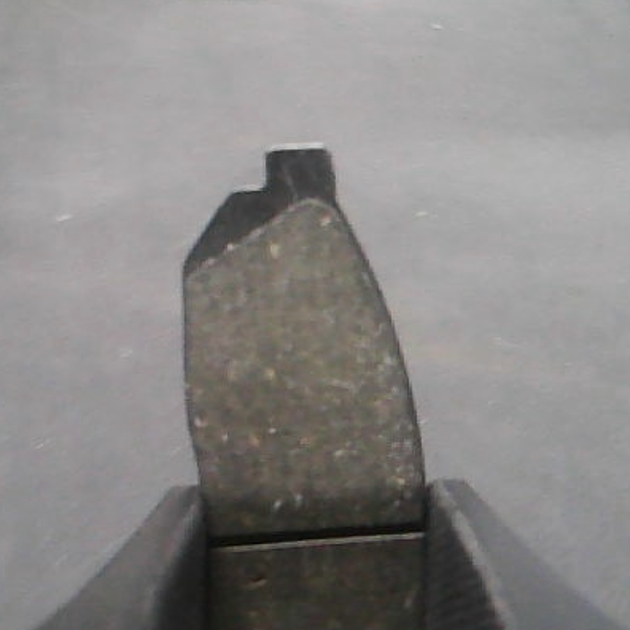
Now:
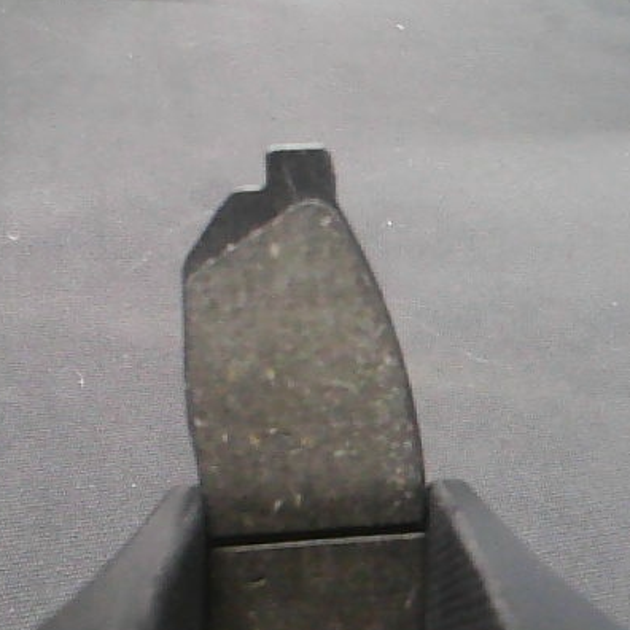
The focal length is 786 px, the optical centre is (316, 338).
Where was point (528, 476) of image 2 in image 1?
[553, 455]
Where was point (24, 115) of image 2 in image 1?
[74, 103]
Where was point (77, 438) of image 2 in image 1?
[122, 404]
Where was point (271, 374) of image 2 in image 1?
moved
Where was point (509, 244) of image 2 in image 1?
[540, 236]
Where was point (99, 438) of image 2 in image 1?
[143, 405]
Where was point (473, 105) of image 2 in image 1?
[507, 103]
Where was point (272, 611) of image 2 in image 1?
moved
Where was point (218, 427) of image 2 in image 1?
moved
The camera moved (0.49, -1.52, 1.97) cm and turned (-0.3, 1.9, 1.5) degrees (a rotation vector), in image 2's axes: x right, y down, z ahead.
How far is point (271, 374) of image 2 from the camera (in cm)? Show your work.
In image 1: it moved, so can't triangulate
Depth ≈ 12.0 cm
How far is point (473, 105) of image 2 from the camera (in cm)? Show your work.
In image 1: (507, 103)
Lens distortion: small
With the camera's turn undone = (507, 103) rotated by (0.3, -1.9, -1.5) degrees = (474, 96)
Shift in y = 96 - 105 = -9 px, too small to triangulate
Depth ≈ 80.9 cm
